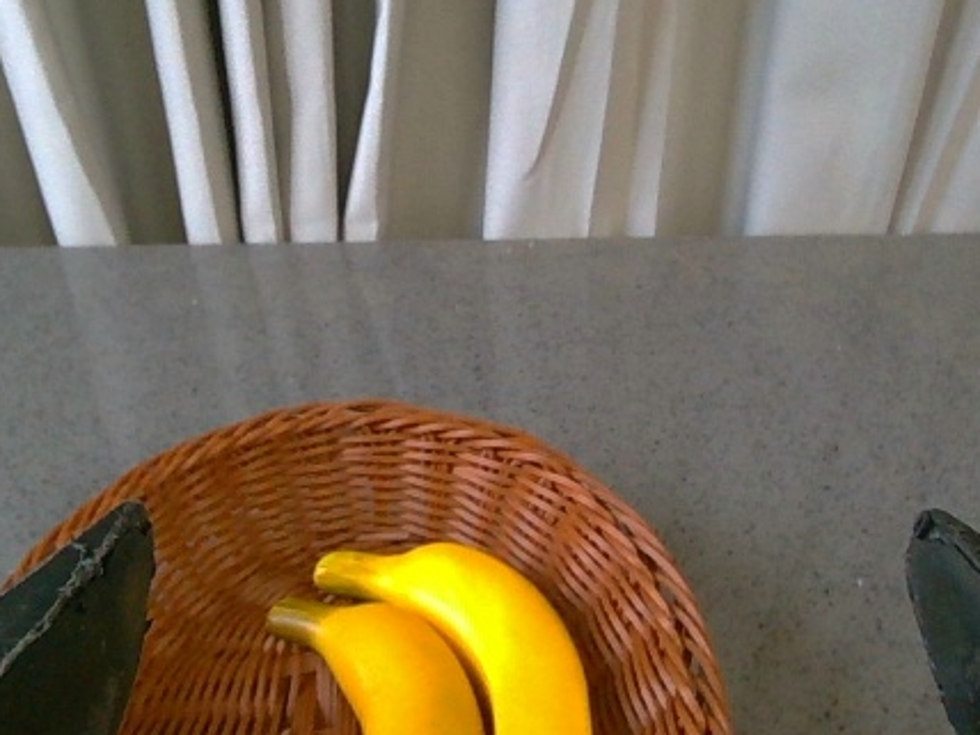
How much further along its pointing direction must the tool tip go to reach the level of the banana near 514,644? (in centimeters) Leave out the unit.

13.3

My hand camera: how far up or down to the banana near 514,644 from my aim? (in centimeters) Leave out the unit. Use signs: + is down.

17.2

